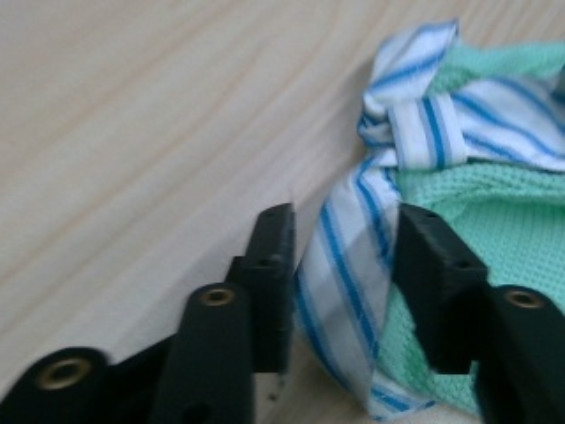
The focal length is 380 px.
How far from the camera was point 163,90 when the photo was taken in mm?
161

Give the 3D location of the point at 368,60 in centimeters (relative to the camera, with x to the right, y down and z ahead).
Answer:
(3.8, -6.7, 16.8)

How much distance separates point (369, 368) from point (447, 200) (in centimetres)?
5.4

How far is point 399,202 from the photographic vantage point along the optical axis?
4.09 inches

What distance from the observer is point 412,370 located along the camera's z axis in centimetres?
9.3

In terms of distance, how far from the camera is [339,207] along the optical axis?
0.342ft

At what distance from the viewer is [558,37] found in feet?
0.575

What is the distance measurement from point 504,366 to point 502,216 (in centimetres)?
7.2

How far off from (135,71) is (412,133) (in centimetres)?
11.9

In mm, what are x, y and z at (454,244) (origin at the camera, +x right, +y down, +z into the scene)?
(36, 7, 78)

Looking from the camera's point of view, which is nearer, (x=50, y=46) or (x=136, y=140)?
(x=136, y=140)

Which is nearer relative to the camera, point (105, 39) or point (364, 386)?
point (364, 386)

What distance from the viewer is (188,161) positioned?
14.7 cm

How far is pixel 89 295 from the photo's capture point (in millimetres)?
127

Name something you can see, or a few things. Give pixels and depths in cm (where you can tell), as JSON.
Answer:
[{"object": "green knit", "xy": [541, 212], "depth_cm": 11.5}, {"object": "striped tie", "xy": [354, 257]}]

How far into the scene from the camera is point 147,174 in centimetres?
14.5

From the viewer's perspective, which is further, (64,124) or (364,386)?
(64,124)

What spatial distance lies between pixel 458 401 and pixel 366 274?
3.9 cm
